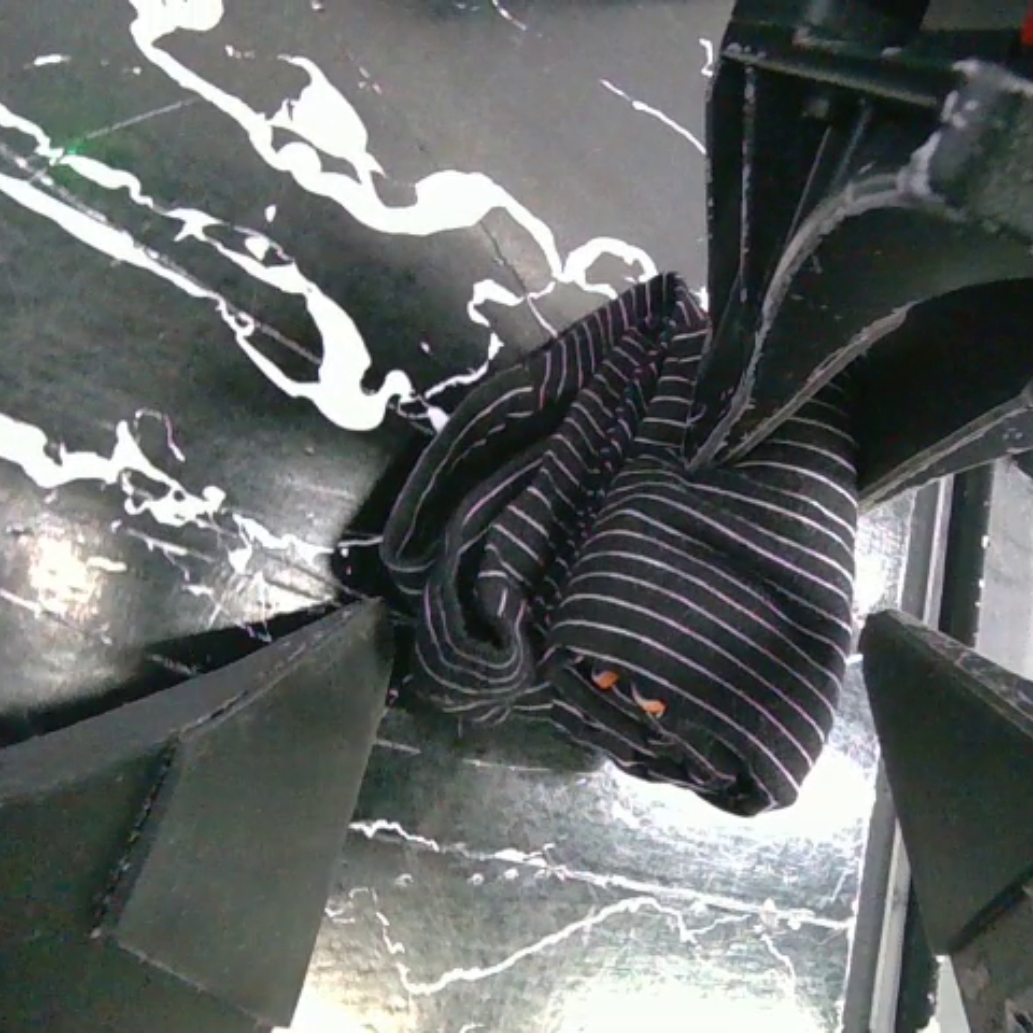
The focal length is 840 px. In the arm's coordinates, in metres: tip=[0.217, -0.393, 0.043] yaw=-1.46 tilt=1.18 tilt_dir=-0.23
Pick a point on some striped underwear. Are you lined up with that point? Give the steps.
Striped underwear: at (633, 601)
Where the gripper would land if lowered vertically: (618, 633)
Error right in the image ≈ -0.001 m
Error up in the image ≈ 0.005 m
Image right, in the arm's axes = (cos(yaw), sin(yaw)) = (cos(-1.46), sin(-1.46)) = (0.111, -0.994)
Image up, in the arm's axes = (-sin(yaw), cos(yaw)) = (0.994, 0.111)
Move = error right · image right + error up · image up = -0.001 · (0.111, -0.994) + 0.005 · (0.994, 0.111) = (0.005, 0.002) m
Goal = tip + move = (0.217, -0.393) + (0.005, 0.002) = (0.222, -0.391) m
Distance to move = √(0.005² + 0.002²) = 0.005 m
Lined up (within 0.02 m)? 0.005 < 0.02, so yes
